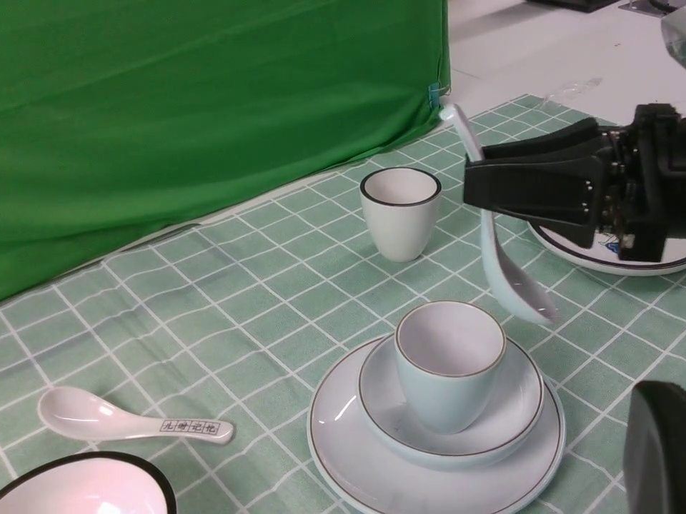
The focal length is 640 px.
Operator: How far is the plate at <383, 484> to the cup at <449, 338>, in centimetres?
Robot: The estimated distance from the cup at <449, 338> to the plate at <383, 484> is 10.7 cm.
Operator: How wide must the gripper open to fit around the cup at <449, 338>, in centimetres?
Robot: To grasp the cup at <449, 338>, the gripper must open about 6.6 cm.
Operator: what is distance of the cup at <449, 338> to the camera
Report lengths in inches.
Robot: The cup at <449, 338> lies at roughly 17.8 in from the camera.
